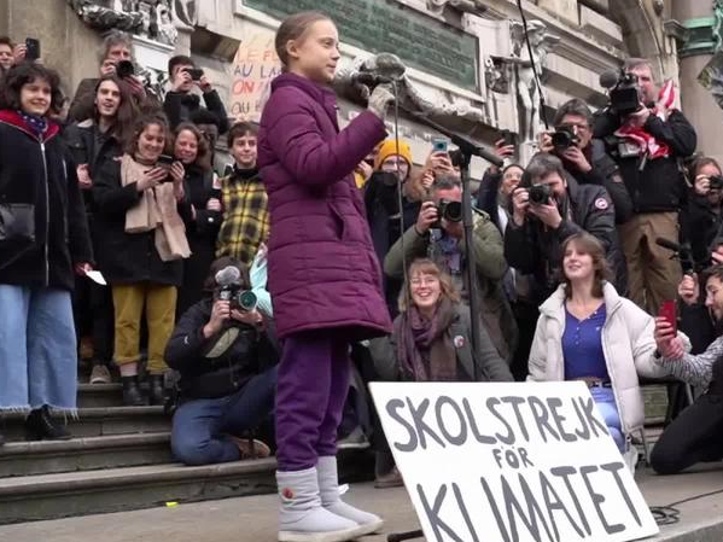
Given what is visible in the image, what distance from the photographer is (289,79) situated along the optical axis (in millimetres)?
3659

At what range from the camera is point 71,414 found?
5.28 meters

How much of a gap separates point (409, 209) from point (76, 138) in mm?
1870

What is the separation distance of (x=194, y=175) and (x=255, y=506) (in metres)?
2.53

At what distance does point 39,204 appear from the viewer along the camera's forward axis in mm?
5155

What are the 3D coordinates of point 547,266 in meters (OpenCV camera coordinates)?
(1.00, -0.03, 6.21)

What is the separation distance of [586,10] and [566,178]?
34.3ft

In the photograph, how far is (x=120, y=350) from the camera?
5930 mm

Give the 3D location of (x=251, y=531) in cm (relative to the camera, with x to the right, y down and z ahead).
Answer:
(-37, 87, 390)

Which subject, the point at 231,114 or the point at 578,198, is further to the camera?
the point at 231,114

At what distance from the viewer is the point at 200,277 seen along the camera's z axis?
656 centimetres

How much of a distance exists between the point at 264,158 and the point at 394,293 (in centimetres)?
288

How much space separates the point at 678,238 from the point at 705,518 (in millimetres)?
3698

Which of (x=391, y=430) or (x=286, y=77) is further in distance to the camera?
(x=286, y=77)

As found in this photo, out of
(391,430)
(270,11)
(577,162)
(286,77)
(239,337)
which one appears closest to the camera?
(391,430)

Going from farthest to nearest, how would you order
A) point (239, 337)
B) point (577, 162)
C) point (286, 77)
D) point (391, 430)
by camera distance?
point (577, 162) → point (239, 337) → point (286, 77) → point (391, 430)

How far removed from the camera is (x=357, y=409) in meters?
5.78

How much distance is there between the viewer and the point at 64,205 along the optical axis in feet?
17.4

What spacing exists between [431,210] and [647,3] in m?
13.6

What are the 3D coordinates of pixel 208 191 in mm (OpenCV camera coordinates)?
(-864, -450, 6626)

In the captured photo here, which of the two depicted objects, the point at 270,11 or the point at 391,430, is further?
the point at 270,11

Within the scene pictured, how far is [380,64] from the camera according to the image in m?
8.90

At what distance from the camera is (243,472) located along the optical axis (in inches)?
207
